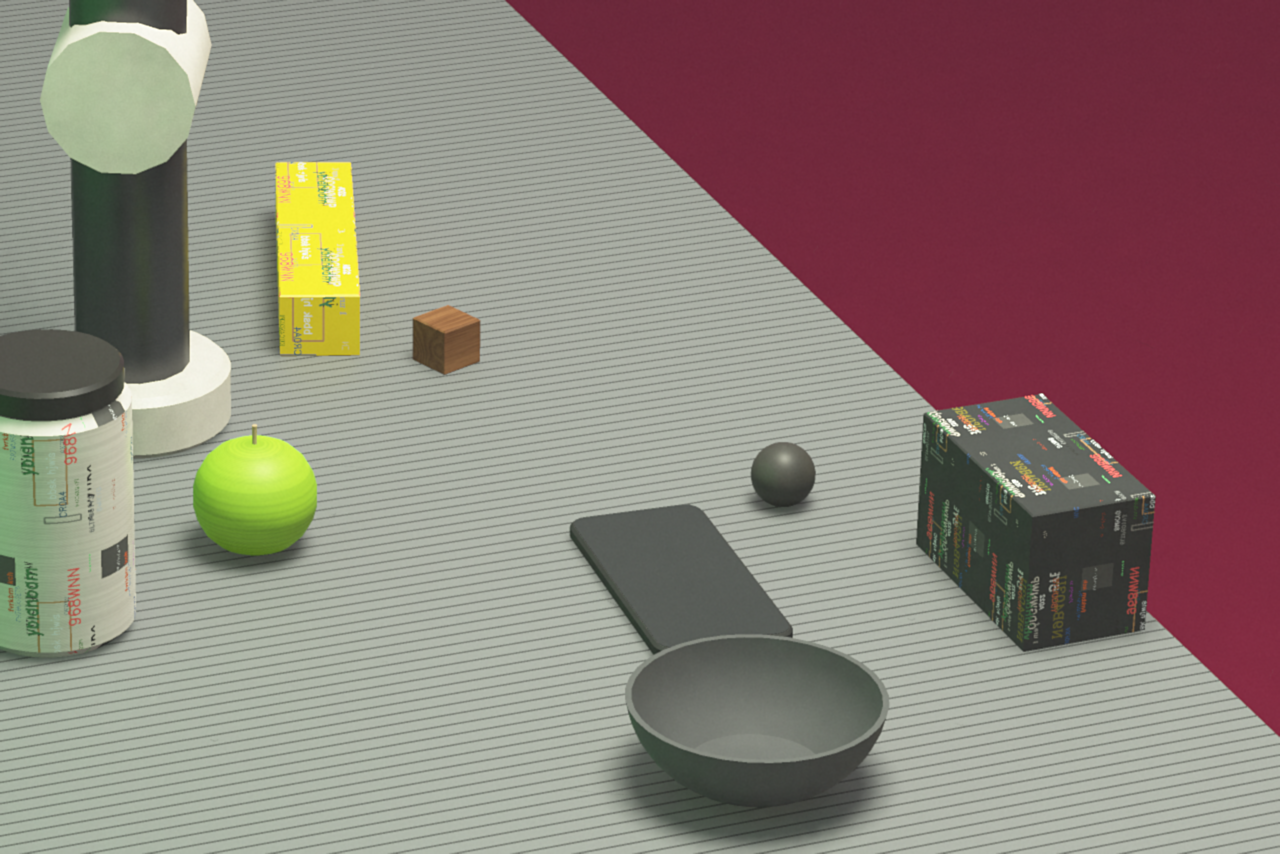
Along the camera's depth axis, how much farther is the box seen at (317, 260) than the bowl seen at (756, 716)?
40 centimetres
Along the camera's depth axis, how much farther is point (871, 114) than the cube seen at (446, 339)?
250 centimetres
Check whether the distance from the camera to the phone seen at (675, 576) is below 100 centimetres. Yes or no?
No
